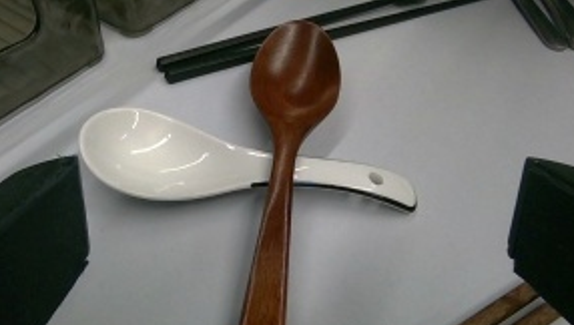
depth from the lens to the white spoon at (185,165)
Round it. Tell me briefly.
Around 17cm.
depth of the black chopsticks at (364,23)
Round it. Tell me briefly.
Around 26cm.
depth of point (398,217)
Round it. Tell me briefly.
Around 18cm.
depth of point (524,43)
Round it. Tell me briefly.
Around 28cm.
